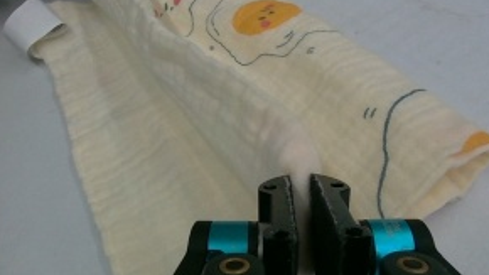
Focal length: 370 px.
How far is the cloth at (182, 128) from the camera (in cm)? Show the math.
Real size ≈ 16.0 cm
Edges: (76, 166), (380, 60)
Size in the image = √((380 − 76)² + (166 − 60)²) = 322 px
Distance from the camera = focal length × real size / size in the image = 370 × 16.0 / 322 = 18.4 cm
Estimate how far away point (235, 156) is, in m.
0.161
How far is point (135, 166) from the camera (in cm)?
18.1
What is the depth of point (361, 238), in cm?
7.5
